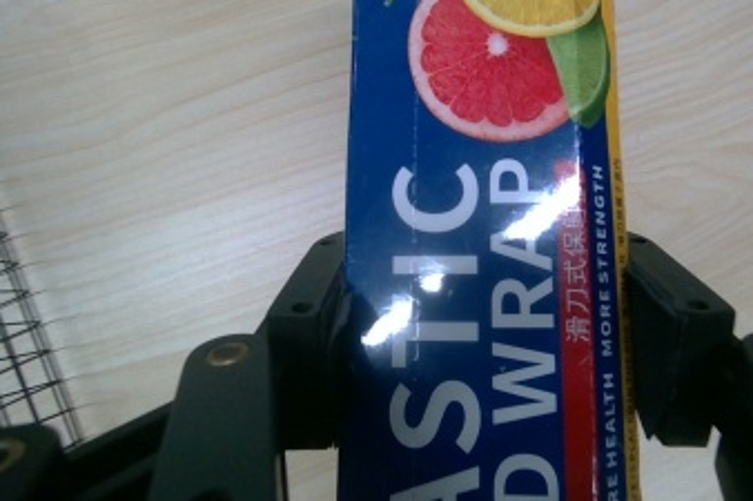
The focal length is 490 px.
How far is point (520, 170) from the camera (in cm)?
8.5
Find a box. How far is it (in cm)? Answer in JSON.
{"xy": [489, 417], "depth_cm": 7.8}
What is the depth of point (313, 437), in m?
0.076
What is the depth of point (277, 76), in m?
0.225
